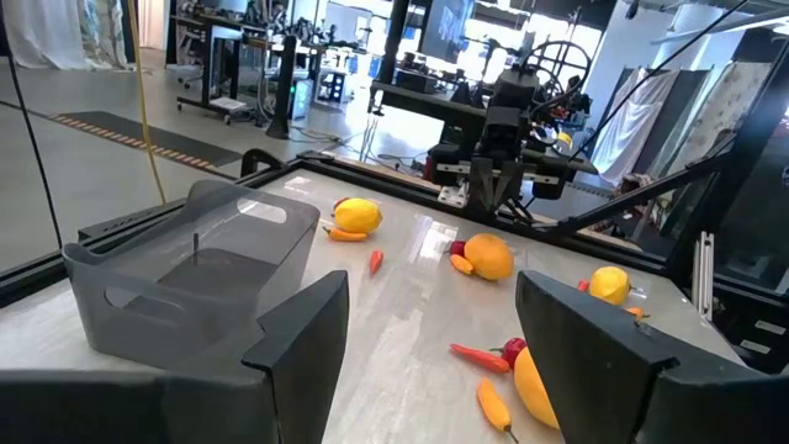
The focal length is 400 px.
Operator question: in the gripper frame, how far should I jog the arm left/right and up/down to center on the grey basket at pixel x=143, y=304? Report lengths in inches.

left by 7.2 inches and down by 3.3 inches

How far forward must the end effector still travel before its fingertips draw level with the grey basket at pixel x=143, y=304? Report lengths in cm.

13.6 centimeters

